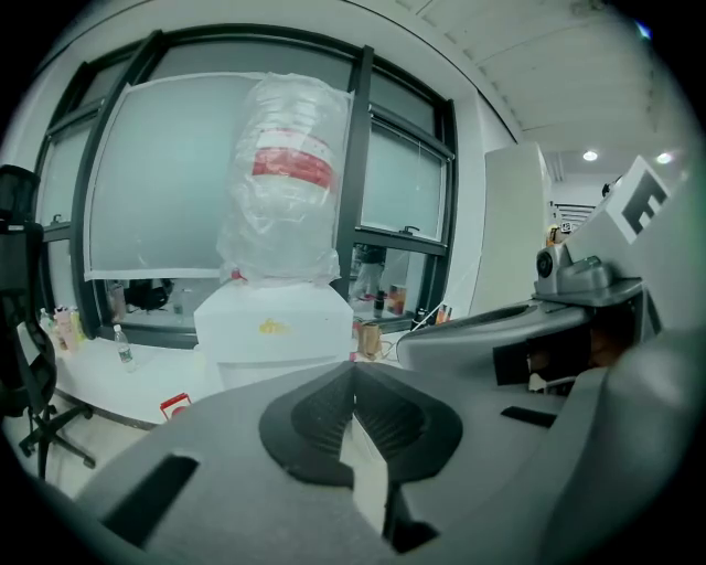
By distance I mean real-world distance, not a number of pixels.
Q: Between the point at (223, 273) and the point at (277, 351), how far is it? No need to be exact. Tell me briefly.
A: Best guess: 0.22 m.
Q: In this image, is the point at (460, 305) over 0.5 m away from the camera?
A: Yes
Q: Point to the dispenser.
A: (277, 326)
